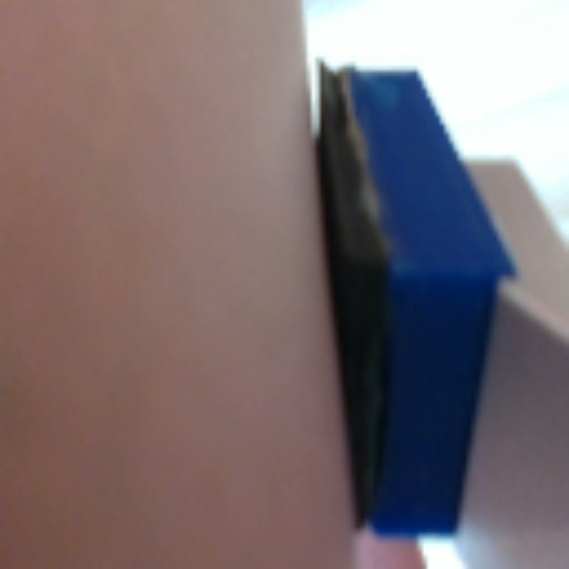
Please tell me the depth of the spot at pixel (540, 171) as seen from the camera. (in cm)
18.3
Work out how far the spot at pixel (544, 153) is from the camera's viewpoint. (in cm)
18.0
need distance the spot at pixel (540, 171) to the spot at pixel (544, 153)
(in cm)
0.5
